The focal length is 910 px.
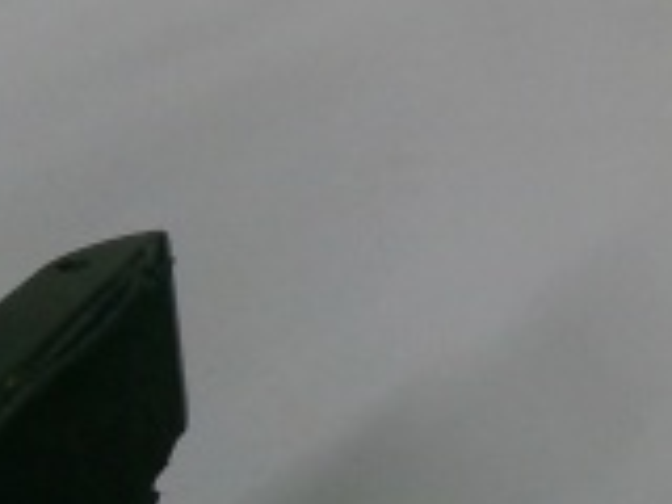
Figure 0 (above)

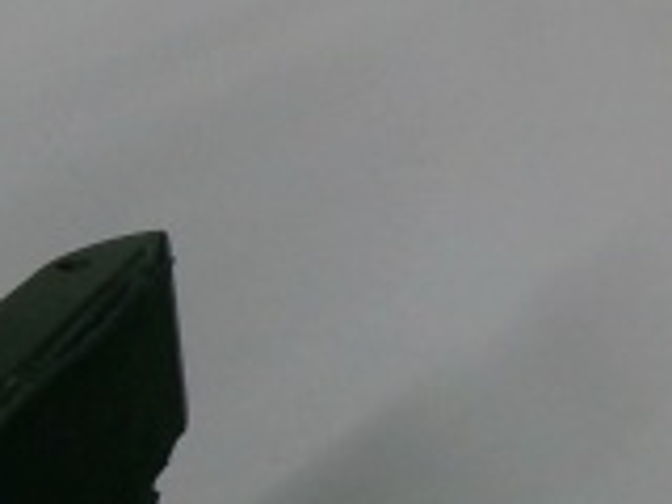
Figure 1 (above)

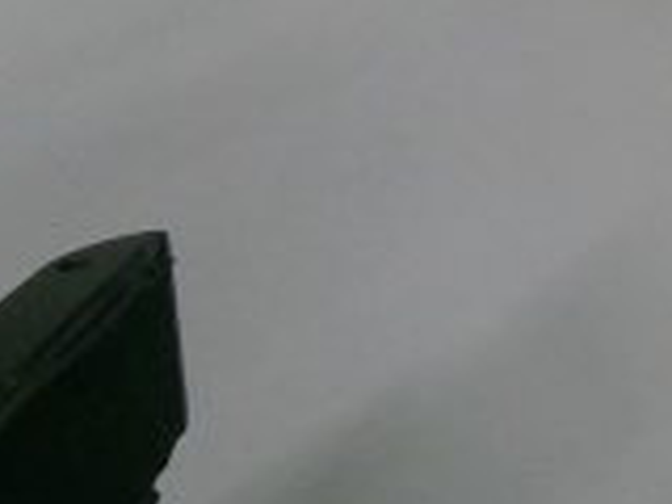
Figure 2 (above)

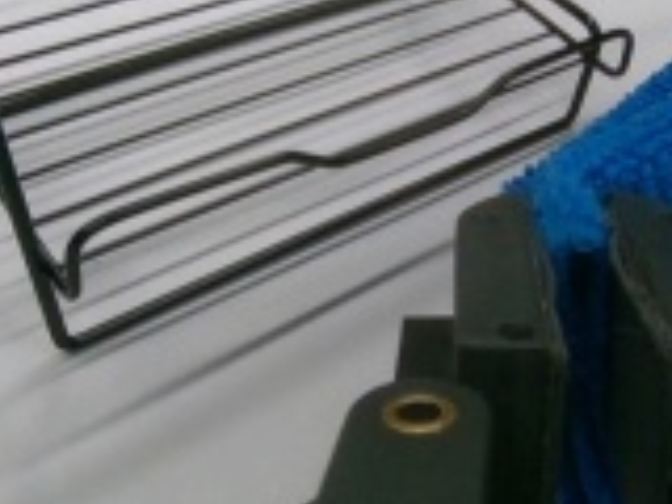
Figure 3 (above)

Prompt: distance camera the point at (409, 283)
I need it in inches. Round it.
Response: 11 inches from the camera.

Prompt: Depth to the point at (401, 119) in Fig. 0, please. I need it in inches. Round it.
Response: Depth: 7 inches.

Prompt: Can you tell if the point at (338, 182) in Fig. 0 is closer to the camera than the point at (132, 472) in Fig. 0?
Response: No.

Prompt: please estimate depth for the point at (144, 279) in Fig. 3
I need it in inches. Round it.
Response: The depth is 11 inches.

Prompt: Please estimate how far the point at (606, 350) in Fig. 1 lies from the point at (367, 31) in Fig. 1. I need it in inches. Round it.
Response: I'd say 3 inches.

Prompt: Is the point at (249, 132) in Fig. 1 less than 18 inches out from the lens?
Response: Yes.

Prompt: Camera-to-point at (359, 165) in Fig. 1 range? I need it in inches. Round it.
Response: 7 inches, roughly.

